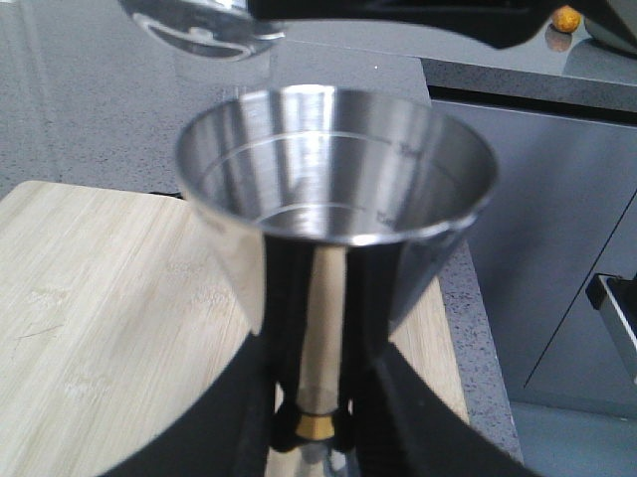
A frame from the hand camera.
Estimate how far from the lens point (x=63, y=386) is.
About 22 centimetres from the camera.
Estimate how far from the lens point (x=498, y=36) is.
About 12 centimetres from the camera.
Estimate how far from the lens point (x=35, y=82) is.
About 51 centimetres from the camera.
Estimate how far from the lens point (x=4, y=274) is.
About 27 centimetres from the camera.
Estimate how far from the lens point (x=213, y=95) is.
About 53 centimetres from the camera.
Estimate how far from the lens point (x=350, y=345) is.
About 7 centimetres from the camera.
